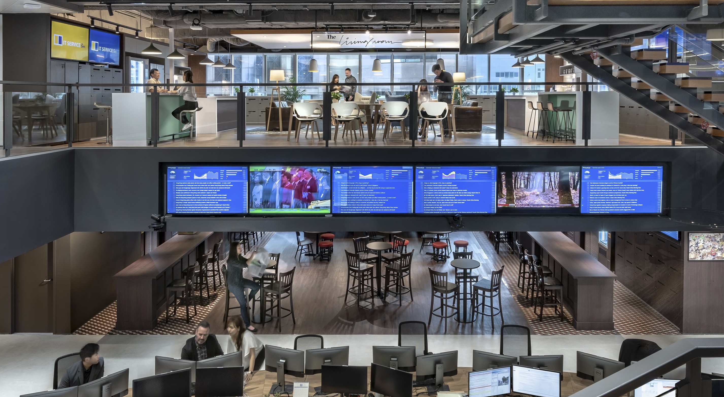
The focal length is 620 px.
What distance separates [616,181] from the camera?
868cm

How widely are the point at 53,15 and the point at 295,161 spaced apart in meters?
6.38

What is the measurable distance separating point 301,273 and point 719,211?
357 inches

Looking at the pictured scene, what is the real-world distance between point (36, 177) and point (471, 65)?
587 inches

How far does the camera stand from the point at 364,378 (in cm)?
627

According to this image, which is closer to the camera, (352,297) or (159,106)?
(159,106)

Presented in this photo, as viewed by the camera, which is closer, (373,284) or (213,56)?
(373,284)

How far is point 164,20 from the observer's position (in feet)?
44.7

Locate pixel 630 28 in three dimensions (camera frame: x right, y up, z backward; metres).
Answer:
(2.28, 1.44, -5.29)

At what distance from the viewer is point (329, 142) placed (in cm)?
885

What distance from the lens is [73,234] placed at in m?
10.8

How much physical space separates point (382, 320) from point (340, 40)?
9.85 metres

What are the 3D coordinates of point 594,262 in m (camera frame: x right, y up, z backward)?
(4.37, -1.20, -11.82)

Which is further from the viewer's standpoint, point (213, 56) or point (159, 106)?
point (213, 56)

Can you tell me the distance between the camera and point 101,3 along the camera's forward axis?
10811 millimetres

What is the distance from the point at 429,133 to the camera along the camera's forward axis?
896 cm

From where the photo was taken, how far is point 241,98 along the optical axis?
28.6 ft

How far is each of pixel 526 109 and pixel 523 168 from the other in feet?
4.56

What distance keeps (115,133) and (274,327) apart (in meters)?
4.38

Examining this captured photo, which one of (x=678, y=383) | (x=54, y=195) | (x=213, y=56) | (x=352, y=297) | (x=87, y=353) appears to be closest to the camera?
(x=678, y=383)

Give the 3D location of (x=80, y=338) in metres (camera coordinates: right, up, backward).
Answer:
(-4.58, -2.27, -10.17)

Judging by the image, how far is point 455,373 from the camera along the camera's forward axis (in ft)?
22.8

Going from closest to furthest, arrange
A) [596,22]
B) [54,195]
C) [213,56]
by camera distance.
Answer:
[596,22], [54,195], [213,56]
